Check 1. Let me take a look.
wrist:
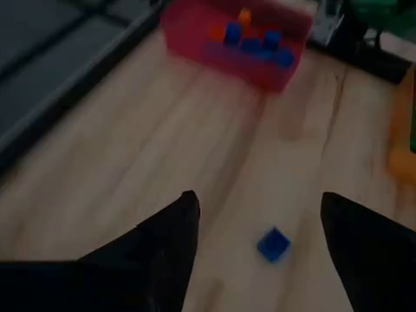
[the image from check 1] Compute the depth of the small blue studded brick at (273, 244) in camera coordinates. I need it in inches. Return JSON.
{"value_in": 14.1}
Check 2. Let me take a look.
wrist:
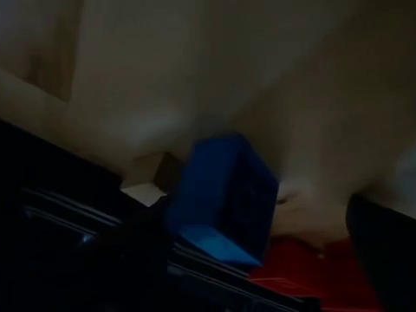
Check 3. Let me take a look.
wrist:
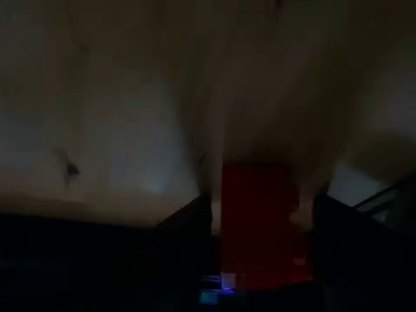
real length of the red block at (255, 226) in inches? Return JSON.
{"value_in": 1.4}
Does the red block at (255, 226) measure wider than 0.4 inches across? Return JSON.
{"value": true}
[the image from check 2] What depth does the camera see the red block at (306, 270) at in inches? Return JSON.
{"value_in": 5.3}
